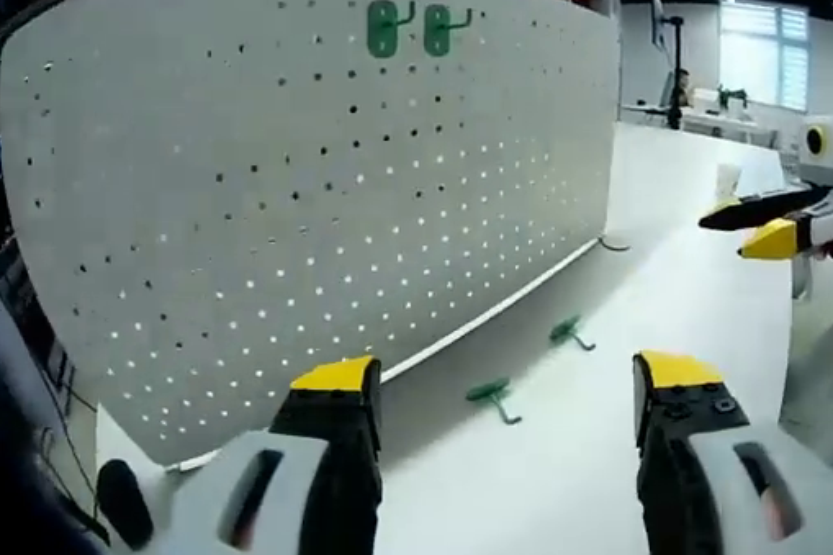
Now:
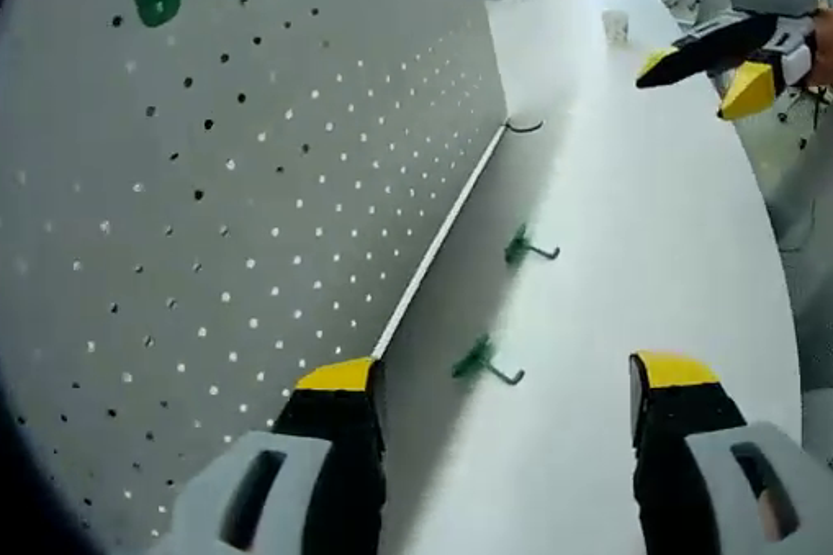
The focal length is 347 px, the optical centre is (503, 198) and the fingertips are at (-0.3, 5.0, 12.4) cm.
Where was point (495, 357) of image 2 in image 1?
[506, 399]
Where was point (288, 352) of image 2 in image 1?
[332, 327]
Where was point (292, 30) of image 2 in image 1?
[463, 101]
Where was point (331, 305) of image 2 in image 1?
[381, 314]
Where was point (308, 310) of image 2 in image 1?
[362, 307]
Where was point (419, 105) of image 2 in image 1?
[533, 194]
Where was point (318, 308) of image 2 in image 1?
[370, 311]
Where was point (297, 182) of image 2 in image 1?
[402, 214]
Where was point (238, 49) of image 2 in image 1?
[423, 99]
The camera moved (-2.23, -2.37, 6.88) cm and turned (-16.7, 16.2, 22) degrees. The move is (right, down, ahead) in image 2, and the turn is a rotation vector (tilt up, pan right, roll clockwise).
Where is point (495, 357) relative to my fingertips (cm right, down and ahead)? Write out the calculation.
Match in image 1: (506, 399)
Lens distortion: too large to triangulate
Depth by eye ≈ 25.3 cm
Right of the camera ≈ -0.6 cm
Down from the camera ≈ 12.5 cm
Offset = (right, down, depth) − fingertips = (-0.6, 12.5, 25.3) − (-0.3, 5.0, 12.4) = (-0.3, 7.5, 12.9) cm
Between the fingers? no
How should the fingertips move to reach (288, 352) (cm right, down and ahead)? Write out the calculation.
Match in image 1: (332, 327)
Lens distortion: too large to triangulate
Depth by eye ≈ 17.8 cm
Right of the camera ≈ -14.0 cm
Down from the camera ≈ 10.1 cm
Offset = (right, down, depth) − fingertips = (-14.0, 10.1, 17.8) − (-0.3, 5.0, 12.4) = (-13.7, 5.1, 5.4) cm
Between the fingers? no
